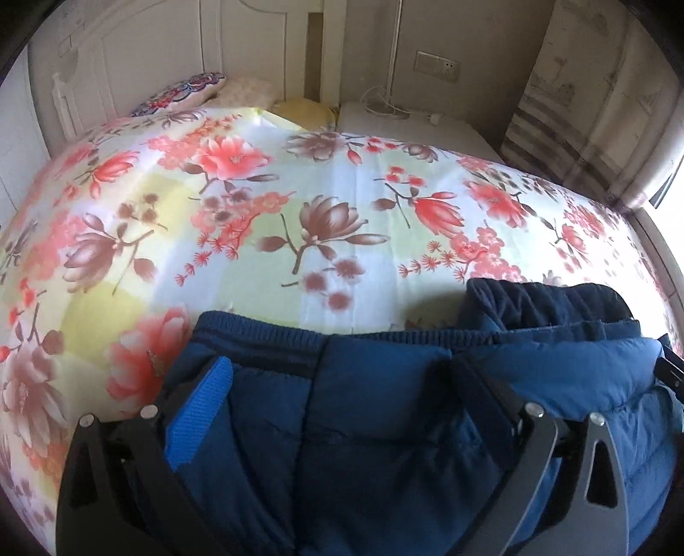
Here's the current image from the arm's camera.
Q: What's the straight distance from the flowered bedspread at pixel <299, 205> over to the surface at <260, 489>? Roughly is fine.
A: Around 20 cm
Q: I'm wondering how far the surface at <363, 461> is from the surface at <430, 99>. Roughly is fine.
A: Around 113 cm
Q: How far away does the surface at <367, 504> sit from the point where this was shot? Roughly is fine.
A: Around 7 cm
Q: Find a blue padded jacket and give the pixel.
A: <384, 410>
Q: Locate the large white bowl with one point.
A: I don't see any large white bowl in this image.
